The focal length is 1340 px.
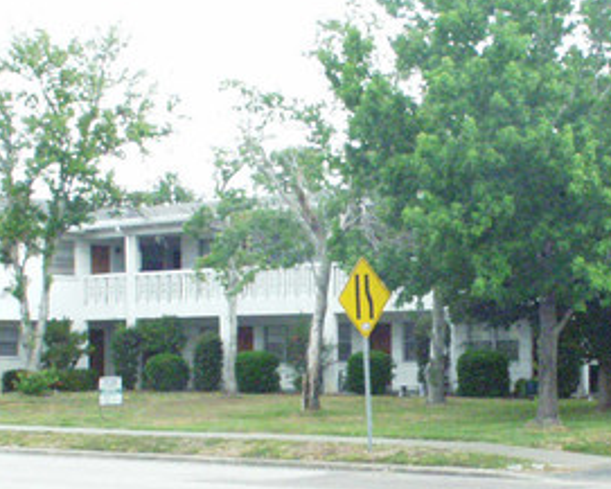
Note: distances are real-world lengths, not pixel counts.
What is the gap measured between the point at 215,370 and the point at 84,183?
7.42 meters

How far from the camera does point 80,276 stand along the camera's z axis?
163 ft

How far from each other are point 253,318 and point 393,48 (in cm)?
2283

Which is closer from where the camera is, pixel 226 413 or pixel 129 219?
pixel 226 413

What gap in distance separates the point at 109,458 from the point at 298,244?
10.1m

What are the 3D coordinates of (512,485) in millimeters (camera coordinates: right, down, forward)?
(2760, 3217, 17534)

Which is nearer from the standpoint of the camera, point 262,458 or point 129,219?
point 262,458

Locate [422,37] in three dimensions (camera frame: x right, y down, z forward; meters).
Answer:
(2.10, -3.69, 24.11)

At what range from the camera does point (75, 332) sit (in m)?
48.5

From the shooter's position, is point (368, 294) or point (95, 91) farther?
point (95, 91)

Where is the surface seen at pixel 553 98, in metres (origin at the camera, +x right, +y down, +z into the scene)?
(4.20, -2.49, 22.63)

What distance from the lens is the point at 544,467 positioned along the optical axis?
19115mm

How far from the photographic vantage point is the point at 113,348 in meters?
47.2

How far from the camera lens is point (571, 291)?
77.6 feet

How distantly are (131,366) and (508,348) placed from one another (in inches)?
545

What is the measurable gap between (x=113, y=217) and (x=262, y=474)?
84.4ft

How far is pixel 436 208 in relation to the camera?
880 inches

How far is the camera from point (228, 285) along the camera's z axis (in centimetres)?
3454

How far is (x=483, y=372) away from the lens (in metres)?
37.8

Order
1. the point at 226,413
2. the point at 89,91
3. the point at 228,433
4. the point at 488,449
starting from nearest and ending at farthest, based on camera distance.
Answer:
the point at 488,449 < the point at 228,433 < the point at 226,413 < the point at 89,91

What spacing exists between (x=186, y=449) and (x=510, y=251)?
6.73m

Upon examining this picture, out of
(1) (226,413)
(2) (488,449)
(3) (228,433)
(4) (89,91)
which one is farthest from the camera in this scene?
(4) (89,91)

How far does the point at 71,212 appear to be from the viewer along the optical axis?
136ft
